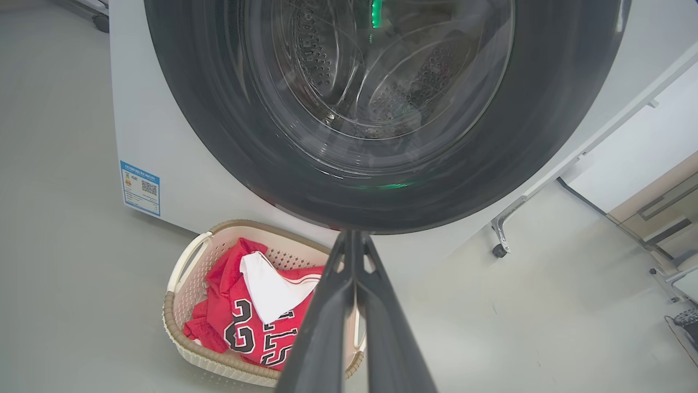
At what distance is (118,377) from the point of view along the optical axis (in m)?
0.35

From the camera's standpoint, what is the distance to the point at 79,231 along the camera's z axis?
436 mm

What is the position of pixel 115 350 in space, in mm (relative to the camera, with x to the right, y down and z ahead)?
(-332, 225, 364)

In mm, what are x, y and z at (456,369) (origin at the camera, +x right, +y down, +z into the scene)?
(266, 437, 649)

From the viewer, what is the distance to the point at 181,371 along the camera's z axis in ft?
1.26

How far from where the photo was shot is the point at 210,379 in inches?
15.52

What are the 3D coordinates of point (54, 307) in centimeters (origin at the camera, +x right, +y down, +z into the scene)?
(-42.4, 16.4, 35.8)

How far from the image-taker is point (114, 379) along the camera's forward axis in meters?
0.34

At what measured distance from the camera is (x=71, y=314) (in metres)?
0.36

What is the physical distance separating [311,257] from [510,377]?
2.260 ft

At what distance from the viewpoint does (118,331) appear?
1.243 ft

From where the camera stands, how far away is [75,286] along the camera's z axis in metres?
0.39

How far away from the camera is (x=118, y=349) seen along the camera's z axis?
36.7 cm
